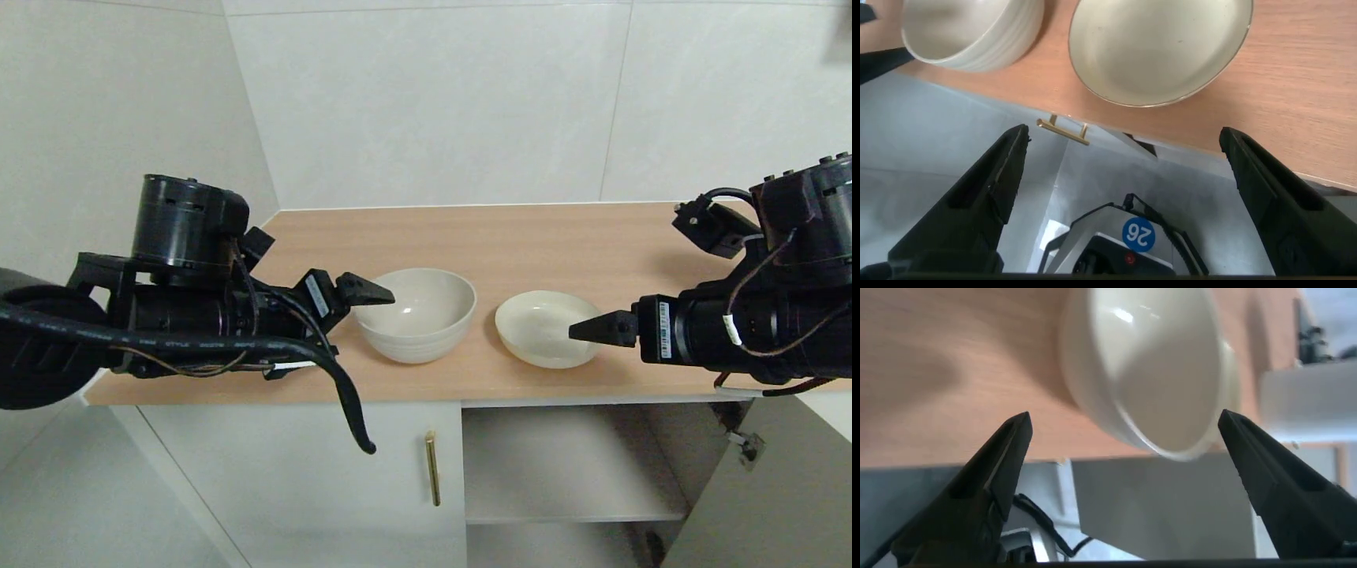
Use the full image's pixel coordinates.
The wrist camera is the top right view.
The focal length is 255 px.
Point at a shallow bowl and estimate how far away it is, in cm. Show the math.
Pixel: (1159, 47)
Edge pixels: (1070, 53), (1235, 53)
Size in pixels = 1235 − 1070 = 165 px
True size ≈ 13.1 cm
Distance = focal length × true size / size in pixels = 255 × 13.1 / 165 = 20.2 cm
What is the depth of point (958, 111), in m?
0.565
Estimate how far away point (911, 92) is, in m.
0.471
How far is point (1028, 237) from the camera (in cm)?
104.6
